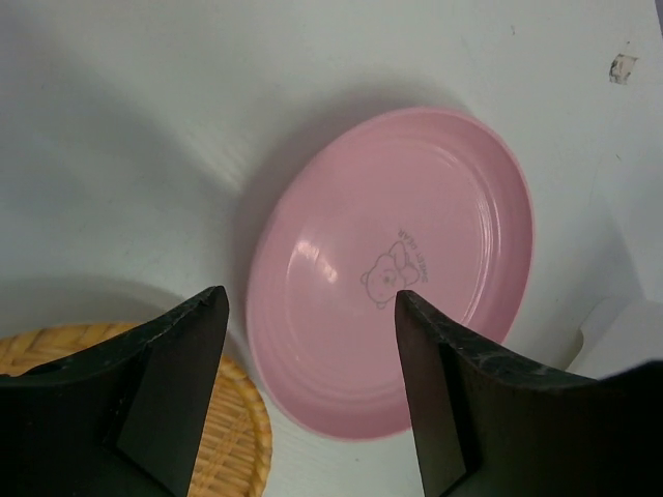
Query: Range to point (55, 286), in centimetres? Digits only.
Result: 17.3
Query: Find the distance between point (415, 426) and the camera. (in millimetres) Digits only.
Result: 115
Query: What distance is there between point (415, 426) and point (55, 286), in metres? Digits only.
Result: 0.157
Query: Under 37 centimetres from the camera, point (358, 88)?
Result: yes
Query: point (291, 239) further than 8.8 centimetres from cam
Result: yes
